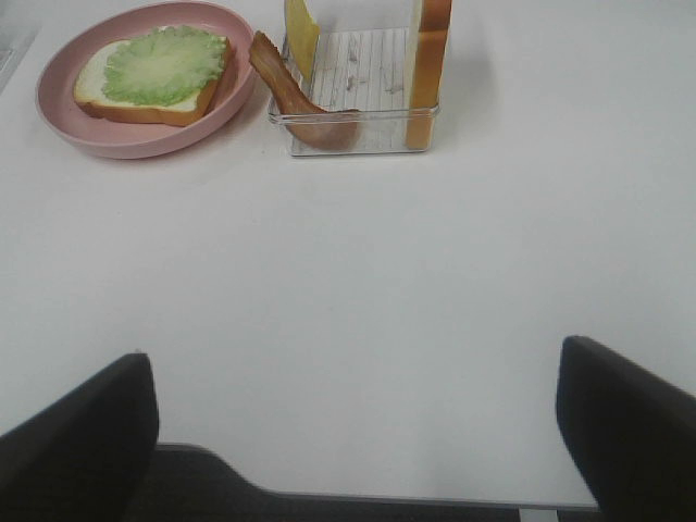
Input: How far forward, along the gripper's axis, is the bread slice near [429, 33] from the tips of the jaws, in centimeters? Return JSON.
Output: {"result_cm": 28.1}
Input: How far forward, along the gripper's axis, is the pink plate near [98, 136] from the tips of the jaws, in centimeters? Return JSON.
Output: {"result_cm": 39.3}
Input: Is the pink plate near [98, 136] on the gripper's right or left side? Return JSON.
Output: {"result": "left"}
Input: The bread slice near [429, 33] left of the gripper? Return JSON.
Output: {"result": false}
